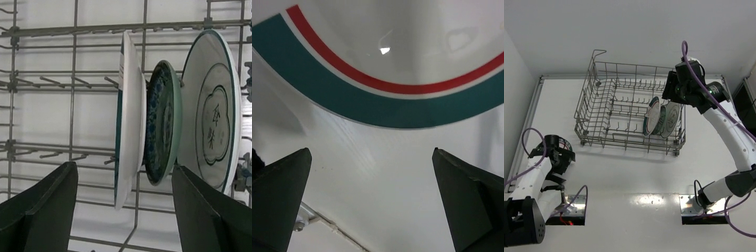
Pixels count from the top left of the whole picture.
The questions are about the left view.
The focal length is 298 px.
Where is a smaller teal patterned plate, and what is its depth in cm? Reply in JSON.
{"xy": [161, 121], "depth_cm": 39.8}
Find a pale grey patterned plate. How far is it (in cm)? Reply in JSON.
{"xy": [212, 113], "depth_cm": 32.4}
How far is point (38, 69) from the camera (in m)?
0.505
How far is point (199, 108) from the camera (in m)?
0.367
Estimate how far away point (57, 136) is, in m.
0.497
